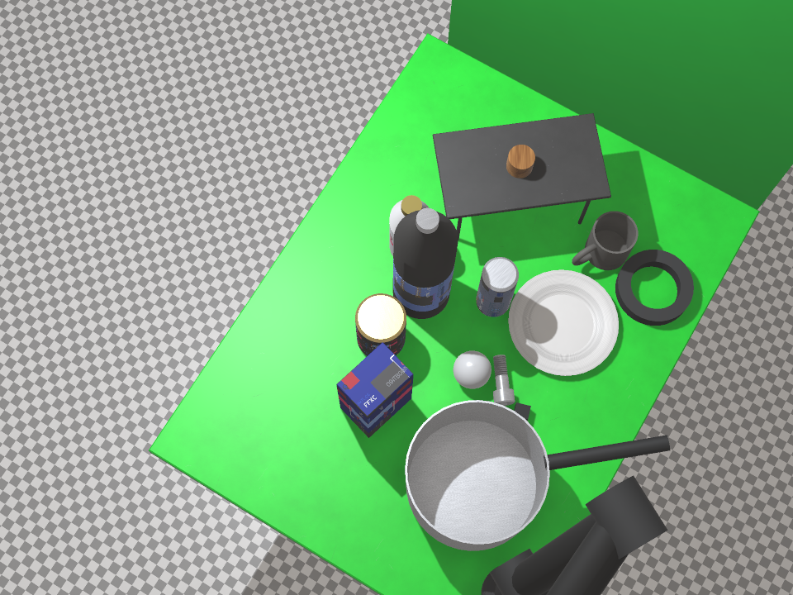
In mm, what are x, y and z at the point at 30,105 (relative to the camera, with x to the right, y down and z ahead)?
(-827, -433, 2778)

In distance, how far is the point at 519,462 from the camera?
5.957 ft

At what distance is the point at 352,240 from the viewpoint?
192.3 centimetres

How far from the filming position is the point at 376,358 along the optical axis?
1707 mm

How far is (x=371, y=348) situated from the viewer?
5.917 ft

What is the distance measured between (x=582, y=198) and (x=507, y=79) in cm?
30.9

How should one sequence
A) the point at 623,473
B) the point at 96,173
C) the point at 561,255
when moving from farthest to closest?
the point at 96,173
the point at 623,473
the point at 561,255

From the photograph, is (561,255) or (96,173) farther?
(96,173)

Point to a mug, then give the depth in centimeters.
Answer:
(609, 241), 192.1 centimeters

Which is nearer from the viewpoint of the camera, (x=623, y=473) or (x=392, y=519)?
(x=392, y=519)

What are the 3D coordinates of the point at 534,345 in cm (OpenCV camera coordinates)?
(20.8, 7.3, 186.4)

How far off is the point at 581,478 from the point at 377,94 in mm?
1260

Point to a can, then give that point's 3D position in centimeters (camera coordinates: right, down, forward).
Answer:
[381,323], at (-2.2, 3.7, 176.8)

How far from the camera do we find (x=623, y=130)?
217.9 cm

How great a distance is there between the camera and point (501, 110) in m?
1.992

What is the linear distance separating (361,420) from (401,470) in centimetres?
11.6

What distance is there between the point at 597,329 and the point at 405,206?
1.190 feet

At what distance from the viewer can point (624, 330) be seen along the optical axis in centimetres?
188.2

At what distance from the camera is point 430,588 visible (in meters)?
1.764
